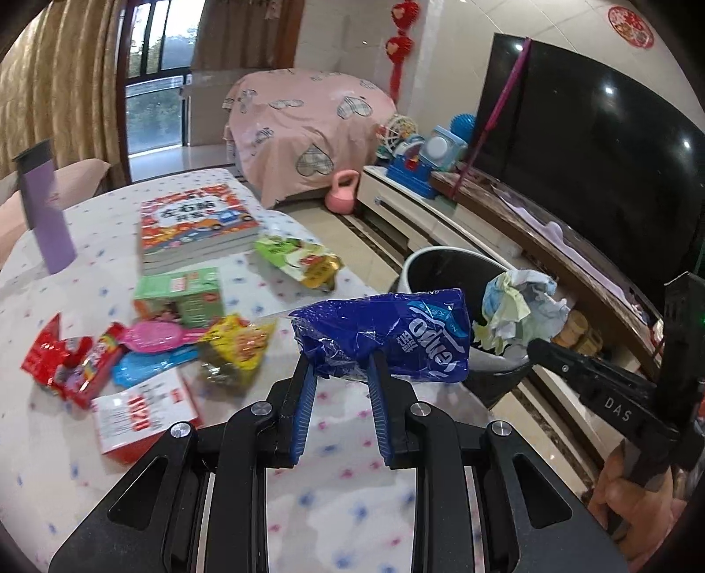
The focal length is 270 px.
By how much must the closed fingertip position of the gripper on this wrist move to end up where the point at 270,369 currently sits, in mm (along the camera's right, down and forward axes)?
(-57, 33, 89)

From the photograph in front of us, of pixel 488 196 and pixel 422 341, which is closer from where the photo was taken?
pixel 422 341

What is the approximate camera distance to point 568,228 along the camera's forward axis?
71.6cm

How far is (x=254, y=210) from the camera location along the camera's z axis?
41.7cm

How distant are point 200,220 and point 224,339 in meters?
0.22

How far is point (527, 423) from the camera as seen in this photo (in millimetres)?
667

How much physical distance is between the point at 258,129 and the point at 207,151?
176.3 centimetres

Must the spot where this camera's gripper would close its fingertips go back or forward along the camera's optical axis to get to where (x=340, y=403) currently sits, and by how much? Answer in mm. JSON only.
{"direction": "forward", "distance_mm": 74}

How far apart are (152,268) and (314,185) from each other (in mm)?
1276

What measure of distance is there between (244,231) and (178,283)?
13.4 centimetres

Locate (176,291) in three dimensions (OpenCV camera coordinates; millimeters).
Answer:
(-143, 2, 210)

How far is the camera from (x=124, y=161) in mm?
1459

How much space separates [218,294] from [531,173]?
115.9 cm

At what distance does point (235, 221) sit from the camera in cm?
34.2

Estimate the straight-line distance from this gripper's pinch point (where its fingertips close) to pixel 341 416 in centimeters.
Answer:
9.2

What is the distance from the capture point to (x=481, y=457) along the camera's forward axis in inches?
2.34

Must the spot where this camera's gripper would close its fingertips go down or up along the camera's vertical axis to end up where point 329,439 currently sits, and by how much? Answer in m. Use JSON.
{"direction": "down", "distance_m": 0.076}

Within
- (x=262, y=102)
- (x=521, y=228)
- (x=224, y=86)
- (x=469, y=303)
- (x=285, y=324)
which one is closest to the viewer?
(x=285, y=324)

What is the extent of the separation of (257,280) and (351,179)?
1.35 m

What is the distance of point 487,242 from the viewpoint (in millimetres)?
909

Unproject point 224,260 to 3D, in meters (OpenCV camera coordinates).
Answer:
(-0.141, -0.036, 0.314)

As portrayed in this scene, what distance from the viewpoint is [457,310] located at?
0.13 metres

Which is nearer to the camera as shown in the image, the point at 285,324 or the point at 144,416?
the point at 144,416

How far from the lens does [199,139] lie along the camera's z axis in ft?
8.97

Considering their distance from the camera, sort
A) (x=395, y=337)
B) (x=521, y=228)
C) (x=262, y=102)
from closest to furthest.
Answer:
(x=395, y=337) < (x=521, y=228) < (x=262, y=102)

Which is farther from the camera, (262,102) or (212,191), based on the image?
(262,102)

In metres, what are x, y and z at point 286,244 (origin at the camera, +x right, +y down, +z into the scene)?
(-0.064, -0.054, 0.325)
